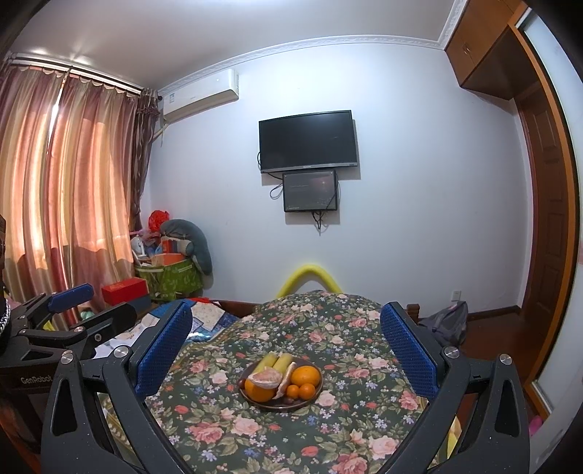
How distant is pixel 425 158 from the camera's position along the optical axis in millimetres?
1366

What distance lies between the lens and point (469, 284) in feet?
4.555

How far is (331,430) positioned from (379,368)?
0.240 meters

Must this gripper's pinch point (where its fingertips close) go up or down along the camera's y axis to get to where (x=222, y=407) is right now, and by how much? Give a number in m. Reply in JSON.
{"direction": "down", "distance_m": 0.313}

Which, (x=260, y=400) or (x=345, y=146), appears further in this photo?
(x=345, y=146)

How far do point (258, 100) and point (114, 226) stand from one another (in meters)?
1.641

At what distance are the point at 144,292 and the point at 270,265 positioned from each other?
3.269ft

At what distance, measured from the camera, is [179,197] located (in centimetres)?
197.0

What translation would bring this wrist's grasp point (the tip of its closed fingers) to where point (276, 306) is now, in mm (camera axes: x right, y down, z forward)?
(-37, 232, 779)

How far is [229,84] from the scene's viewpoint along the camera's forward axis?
1.537 meters

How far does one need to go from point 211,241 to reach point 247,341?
141.0cm

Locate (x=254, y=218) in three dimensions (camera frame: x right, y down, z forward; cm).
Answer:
(-24.8, -18.9, 179.4)

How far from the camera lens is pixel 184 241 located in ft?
5.873

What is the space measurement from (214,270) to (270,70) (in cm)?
188.3

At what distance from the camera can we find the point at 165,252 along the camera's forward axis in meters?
1.703

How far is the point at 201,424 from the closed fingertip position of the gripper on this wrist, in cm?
39.3

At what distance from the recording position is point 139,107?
168.3cm

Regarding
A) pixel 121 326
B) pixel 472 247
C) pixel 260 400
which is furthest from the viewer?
pixel 472 247

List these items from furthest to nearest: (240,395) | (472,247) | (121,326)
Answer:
(472,247)
(240,395)
(121,326)

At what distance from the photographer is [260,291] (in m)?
1.874

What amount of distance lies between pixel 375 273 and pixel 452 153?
3.757 ft

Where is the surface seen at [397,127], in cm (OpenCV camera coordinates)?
(84.5, -85.6, 138.6)

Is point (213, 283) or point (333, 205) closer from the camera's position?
point (333, 205)

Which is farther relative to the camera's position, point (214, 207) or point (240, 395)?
point (214, 207)

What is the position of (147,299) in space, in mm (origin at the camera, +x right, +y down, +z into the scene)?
(-832, 347, 1154)

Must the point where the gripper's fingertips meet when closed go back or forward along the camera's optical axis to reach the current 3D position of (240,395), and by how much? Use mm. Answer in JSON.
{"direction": "forward", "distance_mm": 283}

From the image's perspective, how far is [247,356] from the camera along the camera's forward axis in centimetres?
58.5
